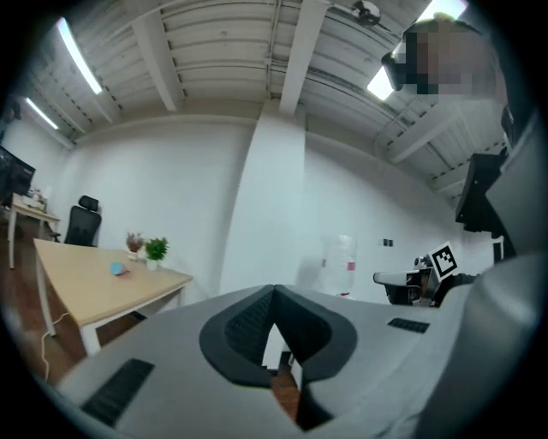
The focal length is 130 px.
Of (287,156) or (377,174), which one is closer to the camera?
(287,156)

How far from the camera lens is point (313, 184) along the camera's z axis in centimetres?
179.1

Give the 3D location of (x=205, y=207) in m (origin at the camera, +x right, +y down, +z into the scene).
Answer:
(-1.014, -0.166, 1.707)

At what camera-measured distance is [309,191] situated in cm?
175.8

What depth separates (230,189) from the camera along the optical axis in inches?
71.78

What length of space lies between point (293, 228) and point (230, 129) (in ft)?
6.913

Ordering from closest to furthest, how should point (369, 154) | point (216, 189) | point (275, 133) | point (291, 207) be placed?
point (291, 207), point (275, 133), point (216, 189), point (369, 154)

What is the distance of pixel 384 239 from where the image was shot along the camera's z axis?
178.2 centimetres

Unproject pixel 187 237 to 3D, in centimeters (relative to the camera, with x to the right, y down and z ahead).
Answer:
(-122.8, 24.5, 159.1)

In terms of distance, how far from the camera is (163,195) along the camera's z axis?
1604 mm

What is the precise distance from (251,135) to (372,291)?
3.260 metres

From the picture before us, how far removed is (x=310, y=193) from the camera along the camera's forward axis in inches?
69.20

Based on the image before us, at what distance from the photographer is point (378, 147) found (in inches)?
85.08

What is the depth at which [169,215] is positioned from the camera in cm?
158.0

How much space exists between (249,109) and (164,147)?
5.633ft

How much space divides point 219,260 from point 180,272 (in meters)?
0.589

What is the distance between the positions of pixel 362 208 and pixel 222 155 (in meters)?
2.412

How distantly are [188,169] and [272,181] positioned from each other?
147.9cm

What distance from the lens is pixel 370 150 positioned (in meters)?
2.109

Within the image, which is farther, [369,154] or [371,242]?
[369,154]

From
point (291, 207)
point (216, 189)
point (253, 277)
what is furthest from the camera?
point (216, 189)

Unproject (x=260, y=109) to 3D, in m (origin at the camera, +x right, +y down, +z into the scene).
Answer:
(-0.289, -2.077, 1.992)
